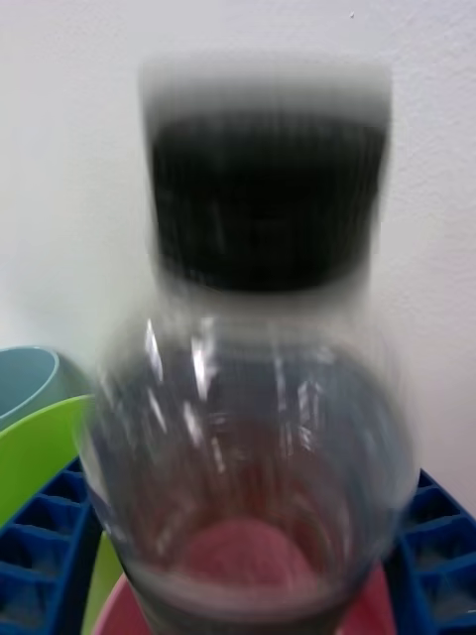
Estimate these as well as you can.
### Which of the spot at pixel (64,85) and the spot at pixel (164,32) is at the front, depth-wise?
The spot at pixel (164,32)

### In terms of distance from the camera, does the spot at pixel (86,44) exceed the spot at pixel (105,259)? Answer yes or no.
No

### farther from camera: the spot at pixel (65,303) or the spot at pixel (417,20)?
The spot at pixel (65,303)

### Please give distance of the spot at pixel (86,44) from the spot at pixel (417,20). [cm] No need to be exact.
Approximately 19 cm

### Estimate the distance between the camera and the spot at pixel (48,87). [cm] No need to be exact.
Approximately 27 cm

### How long would a straight line from the spot at pixel (48,87) to the spot at pixel (164,32) be? [cm] No need to be exact.
Approximately 11 cm

